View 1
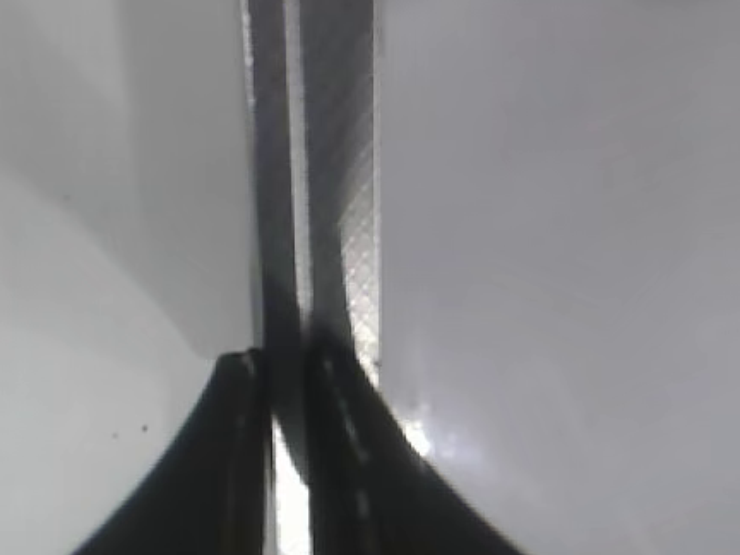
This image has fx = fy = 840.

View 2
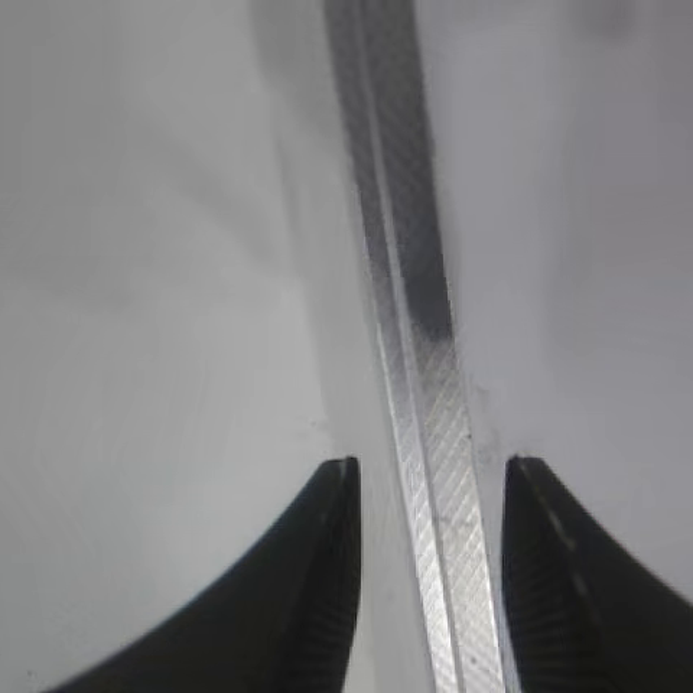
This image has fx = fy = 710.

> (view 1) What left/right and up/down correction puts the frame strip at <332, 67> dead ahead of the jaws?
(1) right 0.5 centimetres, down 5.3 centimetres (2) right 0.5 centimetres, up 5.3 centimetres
(2)
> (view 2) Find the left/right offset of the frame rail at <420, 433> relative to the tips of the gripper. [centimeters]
Left 0.3 centimetres
